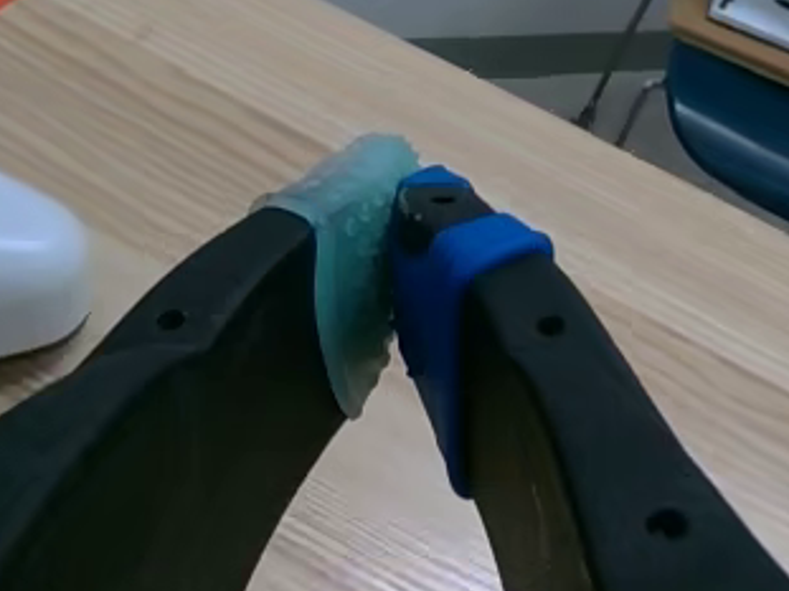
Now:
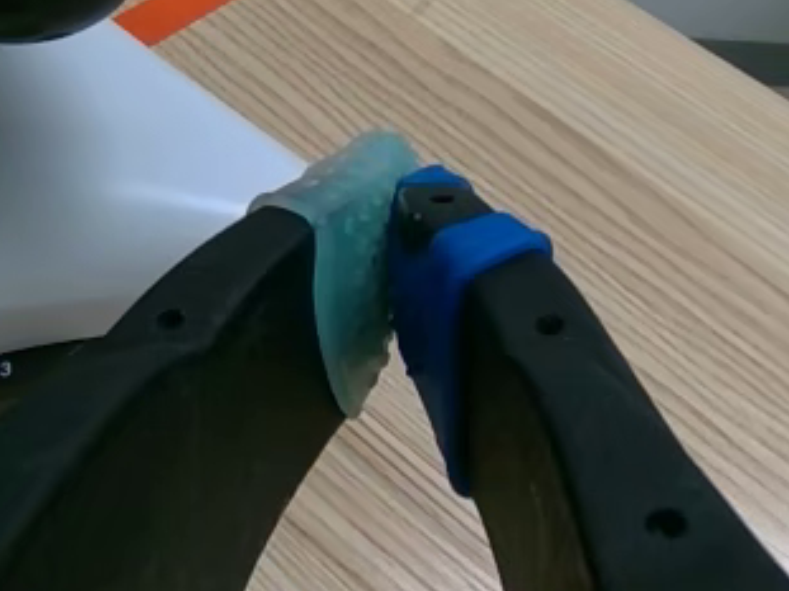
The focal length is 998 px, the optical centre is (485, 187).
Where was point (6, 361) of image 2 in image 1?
out of view
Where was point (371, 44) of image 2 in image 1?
[98, 73]
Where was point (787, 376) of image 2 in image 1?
hidden
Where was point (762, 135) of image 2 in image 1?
[479, 119]
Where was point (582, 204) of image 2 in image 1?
hidden
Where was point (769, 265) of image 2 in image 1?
hidden
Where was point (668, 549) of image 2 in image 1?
on the gripper
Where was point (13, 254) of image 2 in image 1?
out of view
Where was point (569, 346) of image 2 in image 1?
on the gripper
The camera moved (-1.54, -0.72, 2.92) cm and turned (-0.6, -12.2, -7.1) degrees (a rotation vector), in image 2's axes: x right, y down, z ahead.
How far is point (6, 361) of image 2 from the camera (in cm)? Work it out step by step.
Match in image 1: out of view, so can't triangulate
Estimated depth ~ 24.1 cm
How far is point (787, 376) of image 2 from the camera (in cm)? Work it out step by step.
Match in image 1: hidden, so can't triangulate
Estimated depth ~ 30.1 cm
